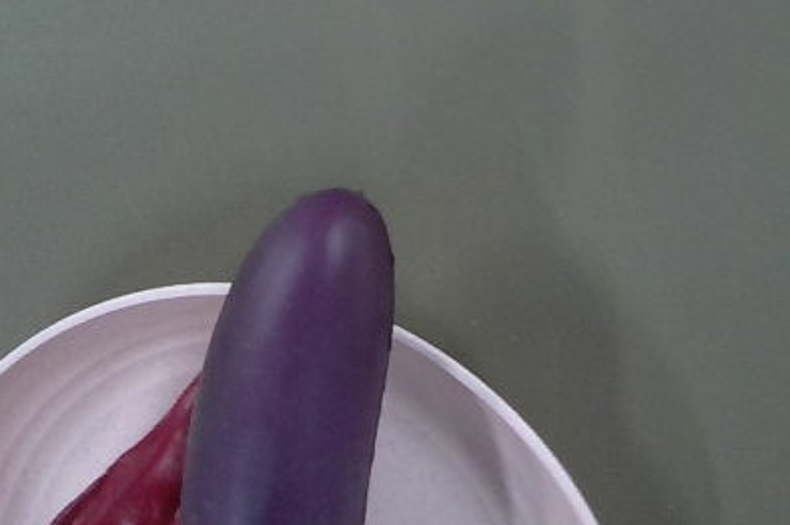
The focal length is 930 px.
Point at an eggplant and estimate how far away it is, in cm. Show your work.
Position in the image: (281, 435)
Opposite edges: (200, 389), (379, 411)
Span in the image = sqrt((379 - 200)**2 + (411 - 389)**2) = 180 px
Actual span ~ 4.3 cm
Distance = focal length * actual span / span in the image = 930 * 4.3 / 180 = 22.2 cm
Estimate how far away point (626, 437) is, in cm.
27.0
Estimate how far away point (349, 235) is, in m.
0.218
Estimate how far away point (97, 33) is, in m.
0.300
